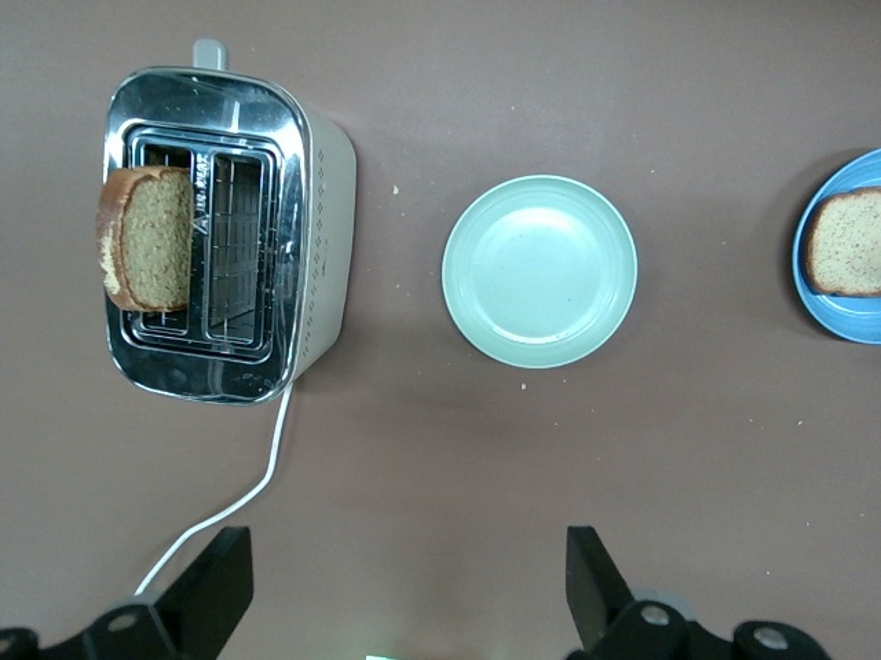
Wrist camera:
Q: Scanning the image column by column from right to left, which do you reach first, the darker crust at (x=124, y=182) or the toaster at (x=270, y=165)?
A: the toaster
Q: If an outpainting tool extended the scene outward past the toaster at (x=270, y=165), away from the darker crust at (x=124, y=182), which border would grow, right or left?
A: right
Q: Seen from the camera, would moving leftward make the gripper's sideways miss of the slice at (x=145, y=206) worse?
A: no
